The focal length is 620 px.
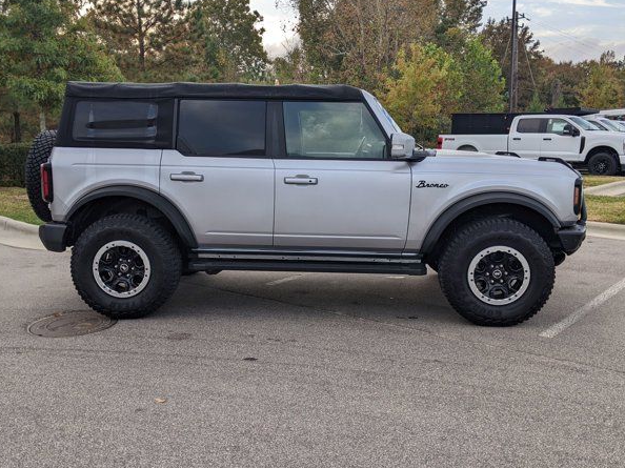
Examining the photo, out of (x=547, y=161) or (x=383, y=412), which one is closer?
(x=383, y=412)

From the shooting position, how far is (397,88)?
24610 millimetres

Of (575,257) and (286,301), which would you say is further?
(575,257)

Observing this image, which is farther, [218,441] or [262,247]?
[262,247]

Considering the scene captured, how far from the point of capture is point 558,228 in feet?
16.7

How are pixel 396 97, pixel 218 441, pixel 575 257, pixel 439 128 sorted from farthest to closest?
pixel 439 128
pixel 396 97
pixel 575 257
pixel 218 441

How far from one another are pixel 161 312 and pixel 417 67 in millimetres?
20951

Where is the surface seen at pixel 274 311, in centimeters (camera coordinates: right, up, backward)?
(-35, -70, -560)

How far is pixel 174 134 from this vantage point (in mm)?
5190

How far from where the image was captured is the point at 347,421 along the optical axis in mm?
3412

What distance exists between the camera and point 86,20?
15.9 m

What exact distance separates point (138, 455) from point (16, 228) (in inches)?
318

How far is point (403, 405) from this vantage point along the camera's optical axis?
361 centimetres

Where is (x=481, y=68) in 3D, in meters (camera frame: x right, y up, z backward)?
(10.41, 10.19, -38.72)

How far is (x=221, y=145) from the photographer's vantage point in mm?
5190

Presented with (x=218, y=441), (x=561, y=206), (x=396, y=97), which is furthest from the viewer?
(x=396, y=97)

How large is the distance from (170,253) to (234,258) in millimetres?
525

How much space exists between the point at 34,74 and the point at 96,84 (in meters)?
11.4

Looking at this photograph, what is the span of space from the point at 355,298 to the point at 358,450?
303 cm

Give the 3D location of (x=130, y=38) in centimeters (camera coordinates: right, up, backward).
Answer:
(-991, 1068, -3408)

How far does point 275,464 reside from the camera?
296cm

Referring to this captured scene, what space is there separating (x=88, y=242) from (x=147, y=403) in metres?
1.98

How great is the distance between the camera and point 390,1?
28.8m
